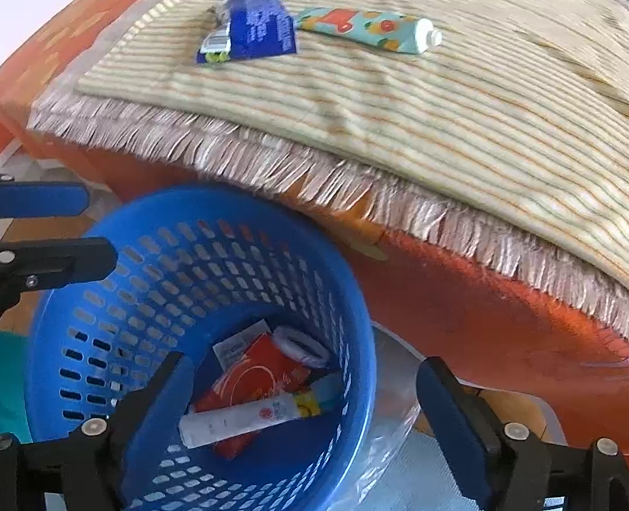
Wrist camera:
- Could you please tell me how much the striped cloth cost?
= I'm sorry, but the cloth's price can't be told from the photo.
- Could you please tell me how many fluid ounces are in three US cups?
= There are 24 US fluid ounces in three US cups.
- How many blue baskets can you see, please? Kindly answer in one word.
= One
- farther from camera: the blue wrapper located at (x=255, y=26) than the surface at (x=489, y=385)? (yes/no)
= no
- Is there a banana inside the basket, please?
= No, there isn't.
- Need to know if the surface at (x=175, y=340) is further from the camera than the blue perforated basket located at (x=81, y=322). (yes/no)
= yes
